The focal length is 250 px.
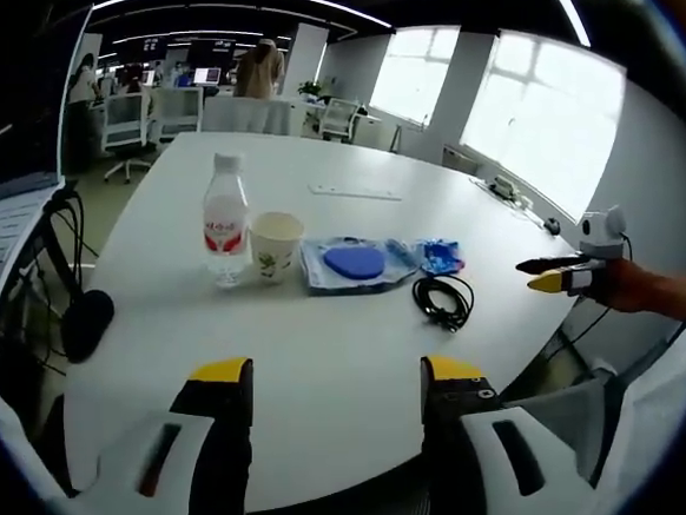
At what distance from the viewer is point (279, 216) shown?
332mm

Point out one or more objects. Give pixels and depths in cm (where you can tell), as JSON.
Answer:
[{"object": "blue disc", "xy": [354, 262], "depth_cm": 40.6}, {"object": "blue patterned packet", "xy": [440, 255], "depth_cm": 50.0}, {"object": "paper cup", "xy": [275, 246], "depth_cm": 29.3}, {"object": "water bottle", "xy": [224, 219]}, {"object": "coiled black cable", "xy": [448, 301]}, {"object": "white power strip", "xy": [356, 191], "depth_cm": 68.1}]

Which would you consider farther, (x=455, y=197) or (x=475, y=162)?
(x=475, y=162)

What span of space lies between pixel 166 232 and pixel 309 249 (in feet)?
0.83

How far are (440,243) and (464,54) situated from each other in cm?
345.3

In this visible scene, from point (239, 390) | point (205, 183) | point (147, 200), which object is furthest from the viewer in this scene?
point (205, 183)

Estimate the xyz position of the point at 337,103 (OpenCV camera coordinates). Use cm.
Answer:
(-6.4, -212.7, 297.6)

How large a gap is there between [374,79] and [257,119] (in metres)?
4.28

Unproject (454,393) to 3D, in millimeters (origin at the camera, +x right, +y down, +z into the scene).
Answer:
(43, 52, 79)

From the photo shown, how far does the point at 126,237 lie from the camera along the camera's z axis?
305mm

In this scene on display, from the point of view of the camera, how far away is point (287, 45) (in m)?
4.53

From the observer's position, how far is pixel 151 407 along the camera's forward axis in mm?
156

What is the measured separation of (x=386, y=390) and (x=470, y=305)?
0.26m

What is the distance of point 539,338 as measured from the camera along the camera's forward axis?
390mm

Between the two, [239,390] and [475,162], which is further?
[475,162]

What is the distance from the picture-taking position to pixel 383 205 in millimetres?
661

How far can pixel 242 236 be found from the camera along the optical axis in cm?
26.8

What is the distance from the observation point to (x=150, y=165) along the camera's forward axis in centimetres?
192.8
